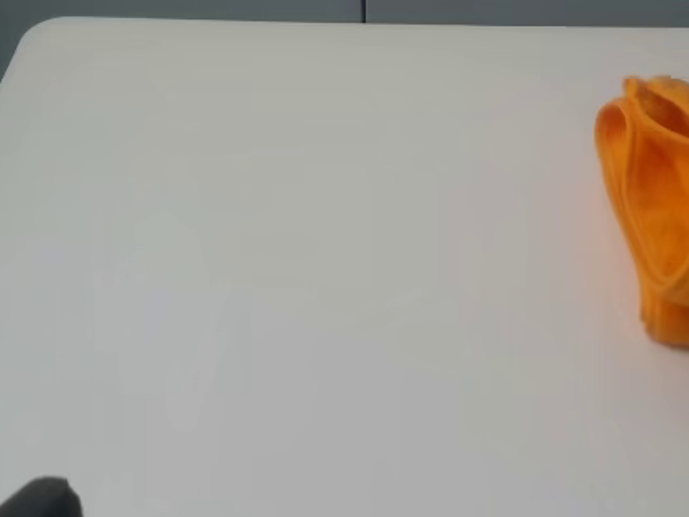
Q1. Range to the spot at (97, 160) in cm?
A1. Depth: 63.6 centimeters.

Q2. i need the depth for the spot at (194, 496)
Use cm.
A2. About 47.6 centimeters from the camera.

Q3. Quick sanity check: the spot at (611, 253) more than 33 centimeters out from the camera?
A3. Yes.

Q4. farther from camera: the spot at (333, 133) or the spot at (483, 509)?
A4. Looks like the spot at (333, 133).

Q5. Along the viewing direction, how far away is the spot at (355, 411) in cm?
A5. 50.8 centimeters, roughly.

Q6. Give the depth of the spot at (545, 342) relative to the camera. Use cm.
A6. About 53.7 centimeters from the camera.

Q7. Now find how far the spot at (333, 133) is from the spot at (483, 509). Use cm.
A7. ~27.9 centimeters

